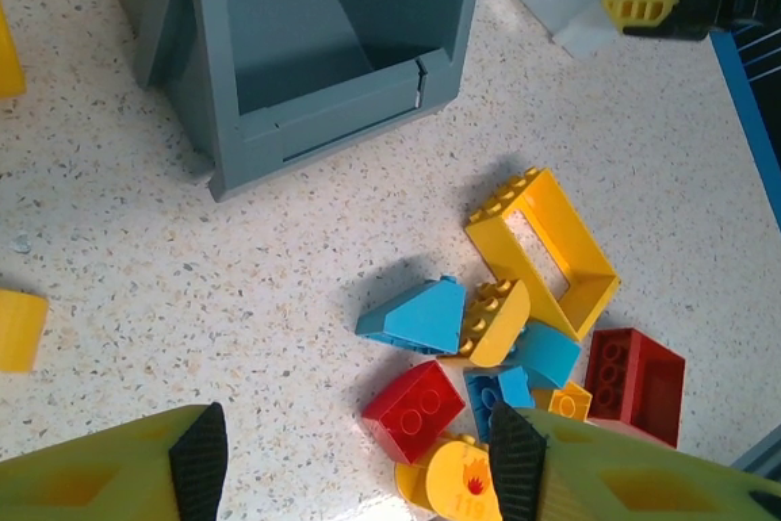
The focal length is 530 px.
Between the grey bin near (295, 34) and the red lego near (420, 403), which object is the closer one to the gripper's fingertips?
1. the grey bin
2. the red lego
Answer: 2. the red lego
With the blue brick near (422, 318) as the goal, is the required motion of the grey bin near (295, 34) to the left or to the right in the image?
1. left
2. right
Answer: 2. right
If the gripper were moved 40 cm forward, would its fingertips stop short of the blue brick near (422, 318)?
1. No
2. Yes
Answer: 1. No
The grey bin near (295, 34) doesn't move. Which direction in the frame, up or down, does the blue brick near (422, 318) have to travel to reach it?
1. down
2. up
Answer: 2. up
